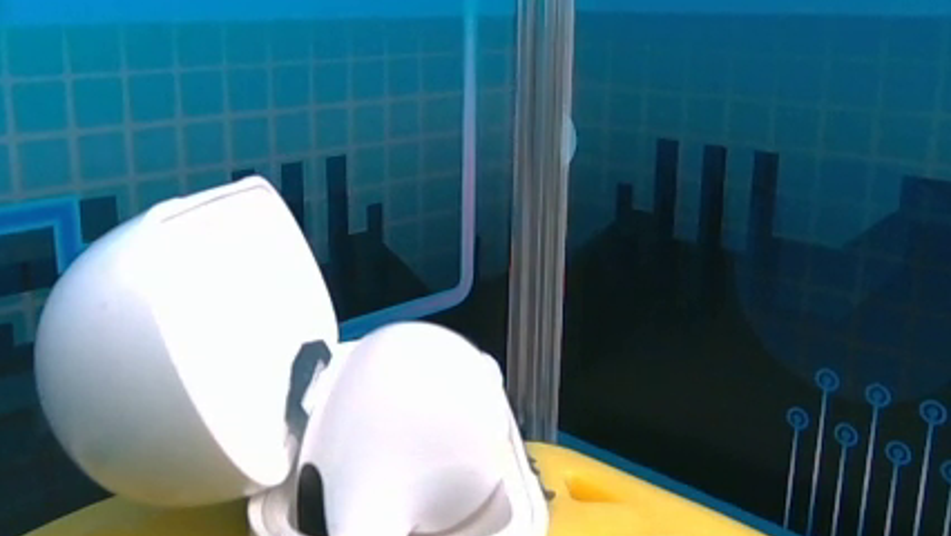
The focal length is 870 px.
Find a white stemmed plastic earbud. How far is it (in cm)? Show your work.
Location: (407, 447)
Edge pixels: (304, 436), (510, 436)
Size in pixels = 510 - 304 = 206 px
Actual size ≈ 1.5 cm
Depth = focal length · actual size / size in pixels = 870 · 1.5 / 206 = 6.3 cm
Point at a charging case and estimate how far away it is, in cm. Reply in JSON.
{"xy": [188, 336], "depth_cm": 5.5}
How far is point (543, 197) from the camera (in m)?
0.821
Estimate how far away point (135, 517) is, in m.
0.070
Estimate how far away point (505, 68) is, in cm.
80.4
